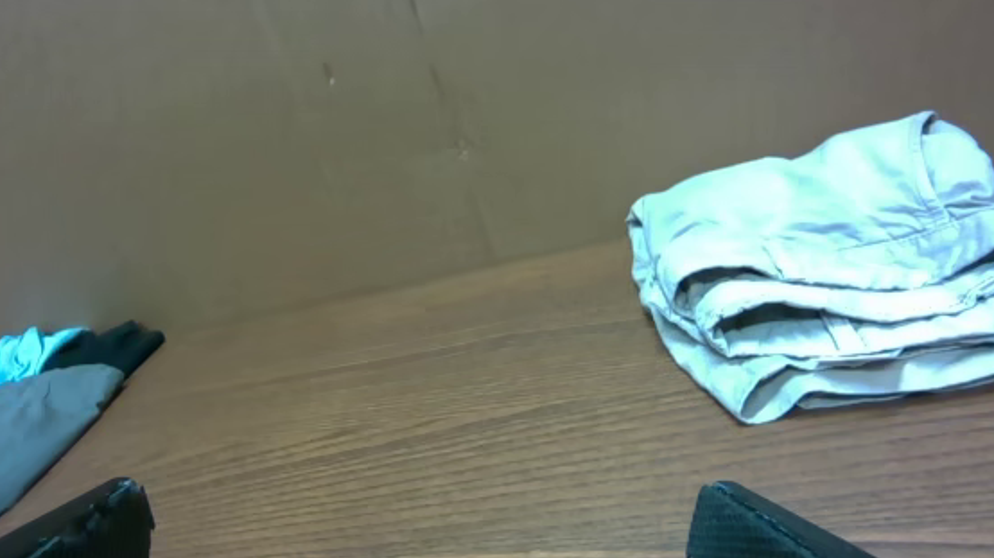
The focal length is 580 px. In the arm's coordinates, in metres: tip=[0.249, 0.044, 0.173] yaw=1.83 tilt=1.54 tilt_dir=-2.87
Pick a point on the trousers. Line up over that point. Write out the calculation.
Trousers: pixel (829, 271)
Where the gripper would land: below the image
Gap right in the image ≈ 0.222 m
Gap up in the image ≈ 0.269 m
Image right, in the arm's axes = (cos(yaw), sin(yaw)) = (cos(1.83), sin(1.83)) = (-0.256, 0.967)
Image up, in the arm's axes = (-sin(yaw), cos(yaw)) = (-0.967, -0.256)
Move = gap right * image right + gap up * image up = 0.222 * (-0.256, 0.967) + 0.269 * (-0.967, -0.256) = (-0.317, 0.146) m
New position = tip + move = (0.249, 0.044) + (-0.317, 0.146) = (-0.068, 0.190) m
Distance to move = sqrt((-0.317)^2 + 0.146^2) = 0.349 m
Already lined up (within 0.02 m)? 0.349 >= 0.02, so no
